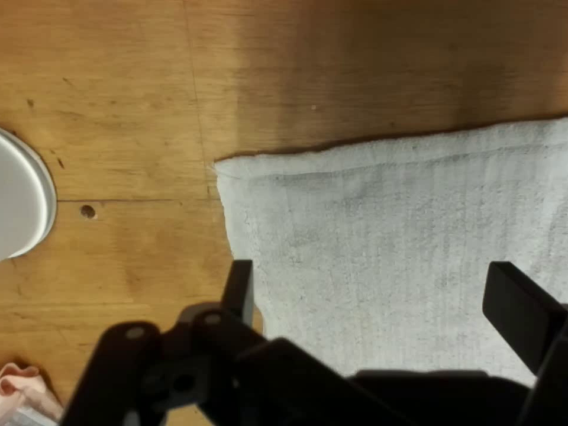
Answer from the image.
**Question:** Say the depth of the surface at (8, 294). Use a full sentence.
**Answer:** Seen from the camera, the surface at (8, 294) lies at a depth of 12.3 in.

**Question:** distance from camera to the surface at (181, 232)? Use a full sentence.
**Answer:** The surface at (181, 232) sits 10.9 in from the camera.

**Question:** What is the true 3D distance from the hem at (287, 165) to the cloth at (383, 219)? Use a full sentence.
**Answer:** The cloth at (383, 219) lies at a distance from the hem at (287, 165) of about 2.6 in.

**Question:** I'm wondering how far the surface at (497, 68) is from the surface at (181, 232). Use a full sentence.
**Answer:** distance from the surface at (181, 232) to the surface at (497, 68) is roughly 7.9 in

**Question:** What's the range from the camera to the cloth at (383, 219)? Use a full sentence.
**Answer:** The distance between the lens and the cloth at (383, 219) is 10.2 in.

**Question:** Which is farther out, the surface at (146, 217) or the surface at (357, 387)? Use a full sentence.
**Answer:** Between the surface at (146, 217) and the surface at (357, 387), the object deeper in the scene is the surface at (146, 217).

